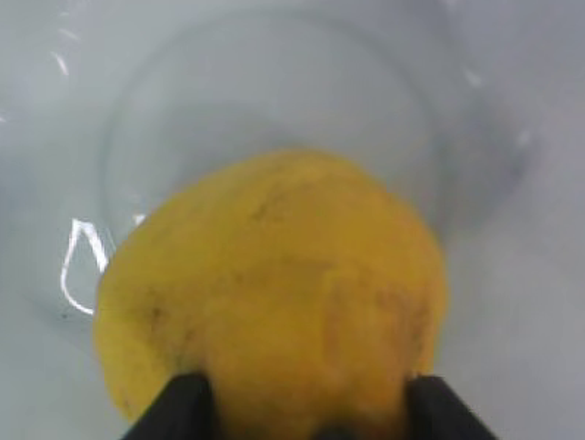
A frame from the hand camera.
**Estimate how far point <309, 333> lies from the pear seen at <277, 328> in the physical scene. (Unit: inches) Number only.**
0.2

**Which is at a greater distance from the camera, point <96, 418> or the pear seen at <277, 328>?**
point <96, 418>

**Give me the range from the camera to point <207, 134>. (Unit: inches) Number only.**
7.5

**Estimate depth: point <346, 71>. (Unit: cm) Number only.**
19.1

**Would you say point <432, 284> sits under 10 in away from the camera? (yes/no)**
Yes.

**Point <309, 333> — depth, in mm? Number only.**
106

